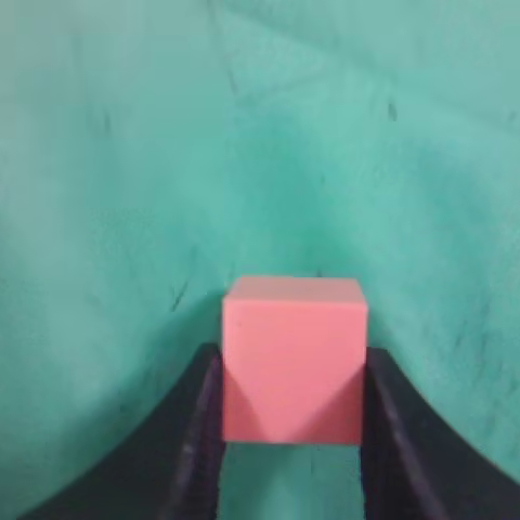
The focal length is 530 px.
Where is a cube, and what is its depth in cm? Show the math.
Location: (295, 330)
Edges: (223, 359), (364, 361)
Apparent size = sqrt((364 - 223)^2 + (361 - 359)^2) = 141 px
Physical size ≈ 2.8 cm
Depth = focal length * physical size / apparent size = 530 * 2.8 / 141 = 10.5 cm
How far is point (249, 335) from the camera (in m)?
0.11
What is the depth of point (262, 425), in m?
0.11
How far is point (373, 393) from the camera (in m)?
0.10
